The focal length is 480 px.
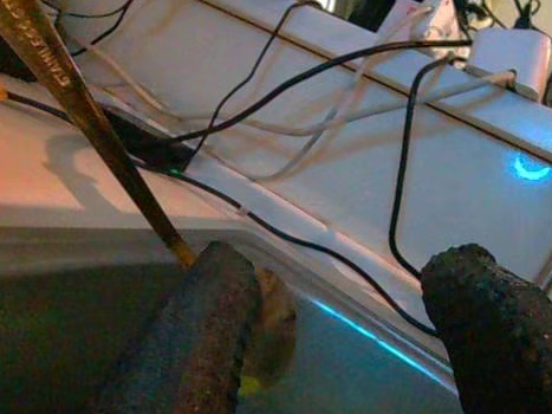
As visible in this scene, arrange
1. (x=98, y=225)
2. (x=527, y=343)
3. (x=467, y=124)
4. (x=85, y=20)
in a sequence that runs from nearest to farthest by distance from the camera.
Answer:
(x=527, y=343), (x=98, y=225), (x=467, y=124), (x=85, y=20)

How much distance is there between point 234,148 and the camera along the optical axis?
0.56m

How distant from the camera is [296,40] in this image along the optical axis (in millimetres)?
522

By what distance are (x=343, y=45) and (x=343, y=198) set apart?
0.16 metres

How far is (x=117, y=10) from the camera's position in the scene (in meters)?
0.65

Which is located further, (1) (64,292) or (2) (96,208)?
(2) (96,208)

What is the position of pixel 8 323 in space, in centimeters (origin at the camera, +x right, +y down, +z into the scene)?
(-14.0, 6.2, 25.8)

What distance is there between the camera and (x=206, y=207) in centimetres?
50.4

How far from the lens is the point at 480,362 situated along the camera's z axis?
0.08 metres

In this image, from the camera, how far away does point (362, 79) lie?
1.599 ft

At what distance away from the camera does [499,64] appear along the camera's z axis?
40.8cm

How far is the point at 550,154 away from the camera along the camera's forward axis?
15.92 inches

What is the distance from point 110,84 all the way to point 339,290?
0.42 metres

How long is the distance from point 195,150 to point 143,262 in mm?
256

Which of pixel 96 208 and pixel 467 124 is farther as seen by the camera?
pixel 467 124

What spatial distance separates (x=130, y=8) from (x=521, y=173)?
52.1 cm

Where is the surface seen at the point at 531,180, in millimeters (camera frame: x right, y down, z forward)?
(231, -24, 414)

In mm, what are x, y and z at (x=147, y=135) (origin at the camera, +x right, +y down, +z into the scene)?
(-148, -82, 566)

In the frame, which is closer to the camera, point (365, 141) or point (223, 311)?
point (223, 311)

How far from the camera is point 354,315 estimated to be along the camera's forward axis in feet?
1.35

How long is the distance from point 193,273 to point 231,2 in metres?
0.54

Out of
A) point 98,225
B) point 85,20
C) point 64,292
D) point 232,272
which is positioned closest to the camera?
point 232,272

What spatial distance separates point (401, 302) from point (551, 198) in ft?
0.55
